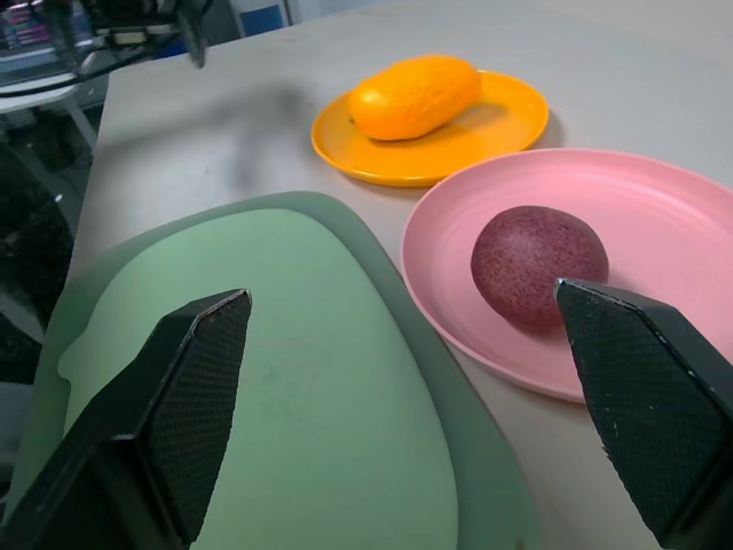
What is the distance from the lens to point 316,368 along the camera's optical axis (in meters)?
0.23

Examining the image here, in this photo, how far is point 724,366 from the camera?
0.06m

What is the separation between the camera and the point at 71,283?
1.017 ft

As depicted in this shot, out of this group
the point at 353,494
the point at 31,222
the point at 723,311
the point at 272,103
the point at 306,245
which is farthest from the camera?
the point at 31,222

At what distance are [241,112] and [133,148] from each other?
11.6 centimetres

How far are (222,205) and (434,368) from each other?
22.6 centimetres

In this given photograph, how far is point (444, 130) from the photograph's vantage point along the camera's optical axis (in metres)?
0.39

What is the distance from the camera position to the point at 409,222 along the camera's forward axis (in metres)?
0.27

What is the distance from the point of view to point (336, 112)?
16.37 inches

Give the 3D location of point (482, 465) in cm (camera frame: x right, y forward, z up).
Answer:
(5.0, 18.2, -7.7)

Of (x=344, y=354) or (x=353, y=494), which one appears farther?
(x=344, y=354)

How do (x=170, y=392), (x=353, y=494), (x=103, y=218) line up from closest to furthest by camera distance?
(x=170, y=392) < (x=353, y=494) < (x=103, y=218)

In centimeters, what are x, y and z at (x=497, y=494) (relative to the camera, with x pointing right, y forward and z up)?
(5.3, 17.3, -8.5)

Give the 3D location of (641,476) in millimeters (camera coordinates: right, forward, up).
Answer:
(45, 72, -32)

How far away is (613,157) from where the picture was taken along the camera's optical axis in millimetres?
294

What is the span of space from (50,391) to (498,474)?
23.4 cm

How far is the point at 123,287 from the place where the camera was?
0.29 metres

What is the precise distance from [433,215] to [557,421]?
0.462ft

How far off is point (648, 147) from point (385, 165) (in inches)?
7.74

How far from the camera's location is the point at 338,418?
207 mm

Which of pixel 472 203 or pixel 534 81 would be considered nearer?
pixel 472 203

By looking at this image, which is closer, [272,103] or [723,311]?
[723,311]

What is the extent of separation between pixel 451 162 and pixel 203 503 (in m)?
0.32
